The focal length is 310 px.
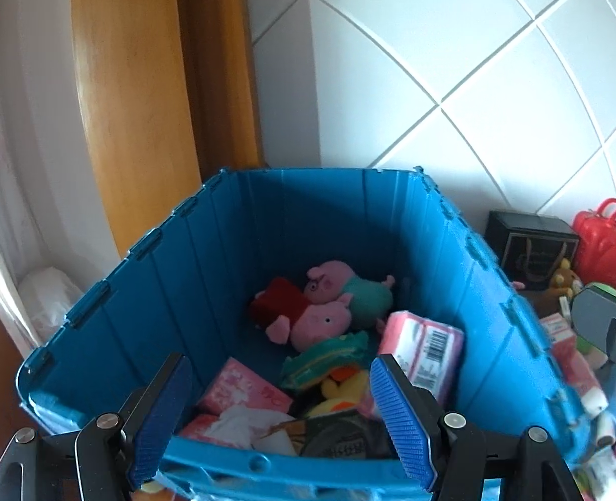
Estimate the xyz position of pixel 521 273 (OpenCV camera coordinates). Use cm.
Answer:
(56.5, 4.7, 67.8)

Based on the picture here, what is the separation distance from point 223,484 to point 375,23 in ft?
2.69

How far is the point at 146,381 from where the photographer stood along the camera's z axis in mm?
295

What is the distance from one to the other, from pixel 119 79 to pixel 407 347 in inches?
29.11

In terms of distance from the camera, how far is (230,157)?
2.137 feet

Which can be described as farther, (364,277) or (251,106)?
(364,277)

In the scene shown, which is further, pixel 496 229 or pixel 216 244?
pixel 496 229

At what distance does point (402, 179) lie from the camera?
0.60 m

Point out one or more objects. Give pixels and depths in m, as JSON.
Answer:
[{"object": "pink barcoded pack", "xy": [424, 352], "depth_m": 0.282}, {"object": "blue bin", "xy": [238, 243], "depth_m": 0.610}]

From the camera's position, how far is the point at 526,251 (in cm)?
65.2

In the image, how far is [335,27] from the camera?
0.58 m

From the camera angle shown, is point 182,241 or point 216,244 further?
point 216,244

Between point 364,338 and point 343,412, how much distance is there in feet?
0.52

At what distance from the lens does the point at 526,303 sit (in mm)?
209

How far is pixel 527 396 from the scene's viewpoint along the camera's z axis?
0.540 ft

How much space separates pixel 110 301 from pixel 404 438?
28.9 centimetres

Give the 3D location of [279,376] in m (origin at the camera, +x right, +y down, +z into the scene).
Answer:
(-0.047, 0.216, 0.499)

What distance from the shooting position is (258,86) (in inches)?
26.15
